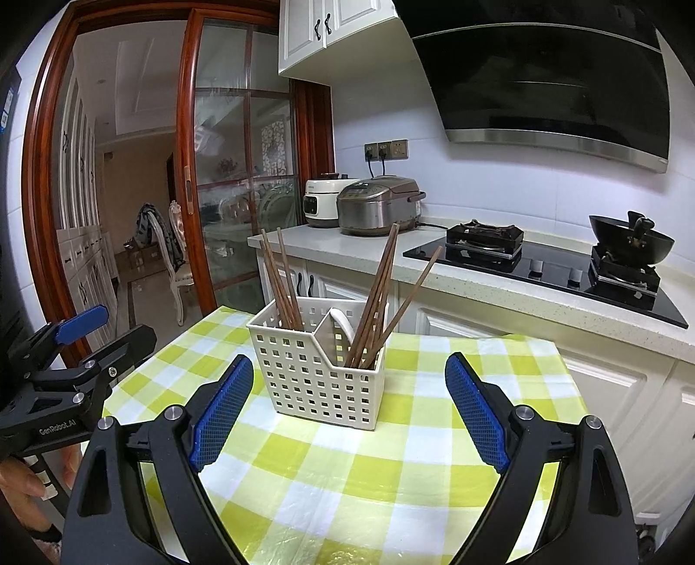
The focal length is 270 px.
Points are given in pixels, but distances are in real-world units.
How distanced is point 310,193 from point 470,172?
71.0 centimetres

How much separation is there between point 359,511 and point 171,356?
0.469m

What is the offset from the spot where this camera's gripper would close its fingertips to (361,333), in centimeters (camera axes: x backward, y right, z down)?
(-16.4, 1.2, 1.3)

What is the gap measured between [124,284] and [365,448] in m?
5.058

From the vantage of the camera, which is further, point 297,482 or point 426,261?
point 426,261

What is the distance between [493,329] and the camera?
0.525 meters

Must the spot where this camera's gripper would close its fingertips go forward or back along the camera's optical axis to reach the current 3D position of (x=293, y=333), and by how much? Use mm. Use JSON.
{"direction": "forward", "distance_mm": 135}

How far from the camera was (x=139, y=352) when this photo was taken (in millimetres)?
114

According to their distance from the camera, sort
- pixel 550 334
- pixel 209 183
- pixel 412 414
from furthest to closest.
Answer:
1. pixel 209 183
2. pixel 550 334
3. pixel 412 414

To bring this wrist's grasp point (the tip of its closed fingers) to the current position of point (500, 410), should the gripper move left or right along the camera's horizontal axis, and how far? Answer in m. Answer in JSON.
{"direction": "right", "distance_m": 0.053}

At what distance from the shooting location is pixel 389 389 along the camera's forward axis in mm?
381

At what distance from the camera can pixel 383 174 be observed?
124.0 cm

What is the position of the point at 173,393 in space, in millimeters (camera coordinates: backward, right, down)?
(-360, -301, 180)

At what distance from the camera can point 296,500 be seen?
0.215 m

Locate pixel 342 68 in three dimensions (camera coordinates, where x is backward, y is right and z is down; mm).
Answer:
(-1006, -33, -1090)

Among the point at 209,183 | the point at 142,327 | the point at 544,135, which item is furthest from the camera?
the point at 209,183

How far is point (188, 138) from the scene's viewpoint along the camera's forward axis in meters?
0.896

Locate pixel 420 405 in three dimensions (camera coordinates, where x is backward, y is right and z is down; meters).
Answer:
(-0.343, 0.100, 0.165)

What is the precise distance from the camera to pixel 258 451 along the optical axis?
276 millimetres

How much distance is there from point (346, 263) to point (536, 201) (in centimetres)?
76.2

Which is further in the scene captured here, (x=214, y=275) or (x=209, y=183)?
(x=214, y=275)

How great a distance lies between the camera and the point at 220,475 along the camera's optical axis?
23.3 centimetres

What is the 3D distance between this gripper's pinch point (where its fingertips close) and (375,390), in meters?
0.170

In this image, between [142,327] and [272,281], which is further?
[272,281]

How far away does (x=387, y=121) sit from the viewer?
3.681ft

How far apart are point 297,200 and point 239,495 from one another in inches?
59.47

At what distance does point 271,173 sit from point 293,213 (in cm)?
28.7
